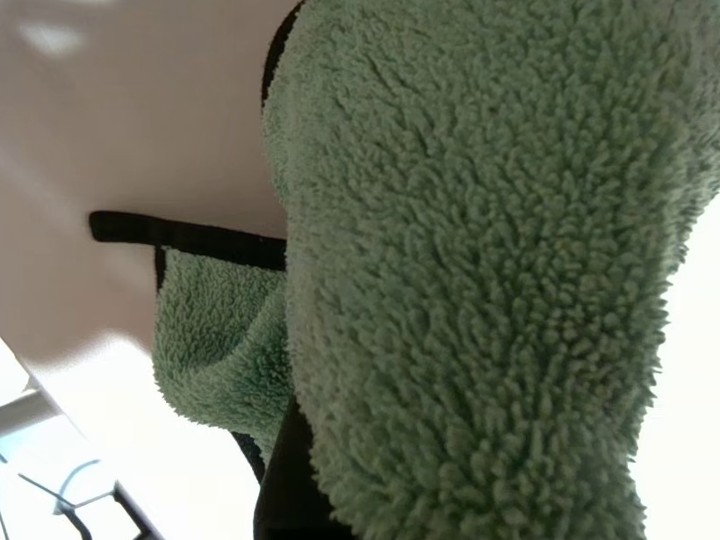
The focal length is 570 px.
What distance is point x=687, y=417 from the camera at in cm? Roughly is fine. Digits only.
=> 21
What depth would a depth sensor at the camera report for point x=154, y=11 in cm? Roughly is fine. Digits only.
=> 15
In terms of distance from the camera, does point x=195, y=21 exceed point x=652, y=469? Yes or no?
=> No.
i need the depth for point x=78, y=141
I need it in cm. Roughly is fine. Digits only.
=> 16
What's the spatial distance between point x=190, y=216 and point x=652, y=469 in cm? Roughly is fine. Digits only.
=> 20
I'm checking: point x=190, y=216 further than 10 cm from the camera? Yes or no?
=> Yes.
